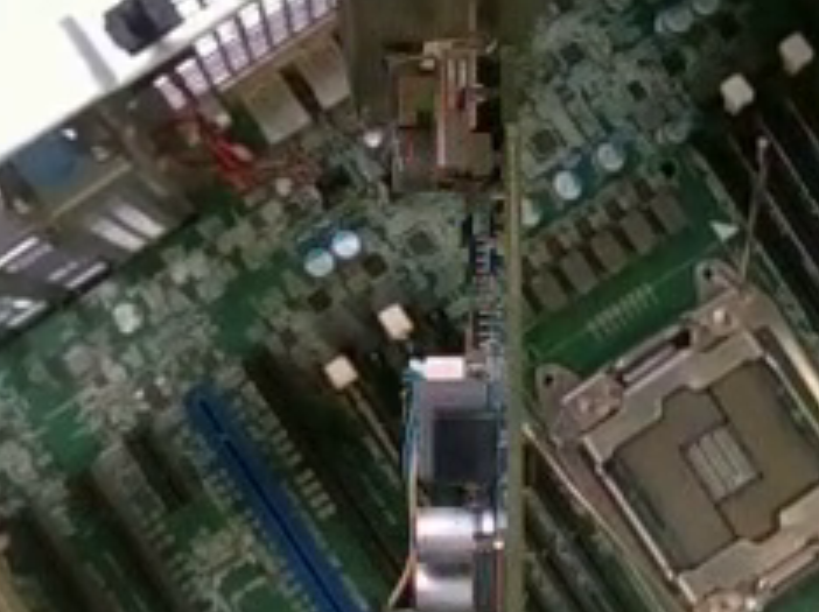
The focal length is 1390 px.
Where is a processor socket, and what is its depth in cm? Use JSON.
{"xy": [712, 452], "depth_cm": 39.9}
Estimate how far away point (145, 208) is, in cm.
34.2
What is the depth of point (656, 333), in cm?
39.7
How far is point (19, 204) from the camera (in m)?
0.291
